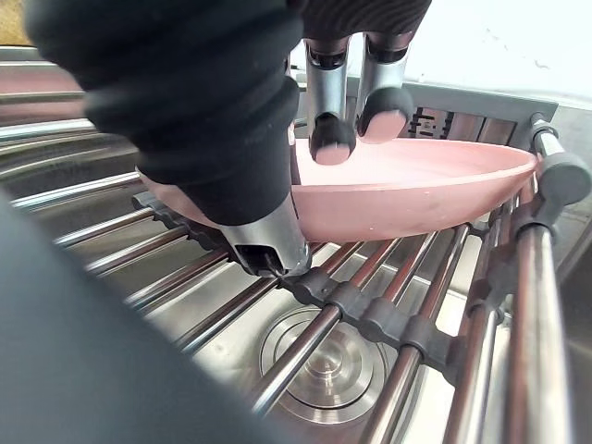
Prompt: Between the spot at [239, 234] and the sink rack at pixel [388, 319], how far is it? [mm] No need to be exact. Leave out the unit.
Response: 58

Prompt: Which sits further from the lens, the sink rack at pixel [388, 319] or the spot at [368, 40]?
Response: spot at [368, 40]

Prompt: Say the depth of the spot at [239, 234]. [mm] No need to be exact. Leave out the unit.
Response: 81

